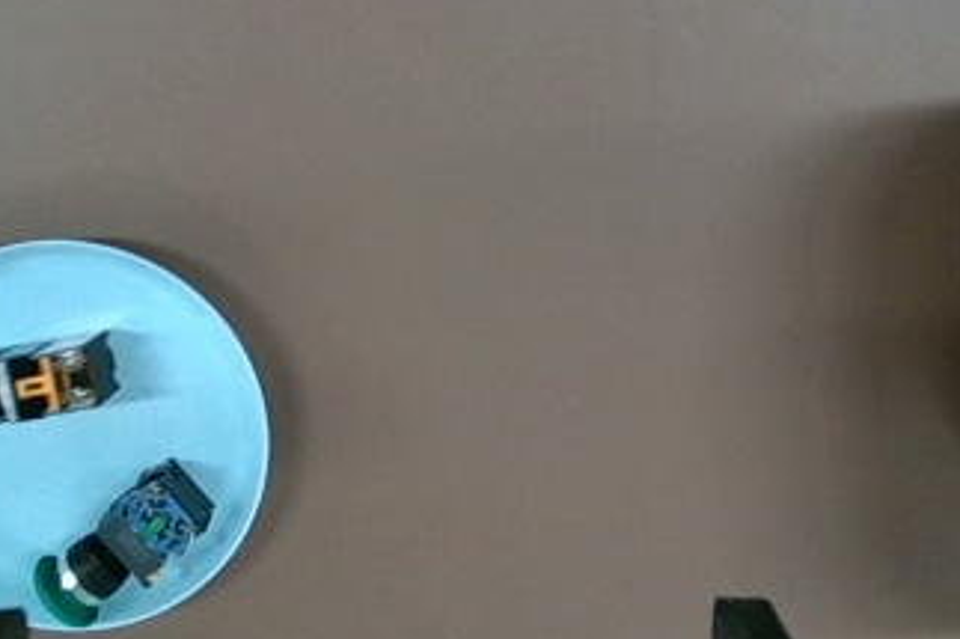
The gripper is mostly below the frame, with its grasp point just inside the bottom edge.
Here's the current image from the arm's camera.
> Looking at the image, is the blue plate at [206, 370] situated on the gripper's left or right?
Left, I think.
> I'm aiming for the orange switch at [34, 381]: left or right from here?
Easy: left.
> In the direction the gripper is pointing, how far off is the blue plate at [206, 370]?
36.5 centimeters forward.
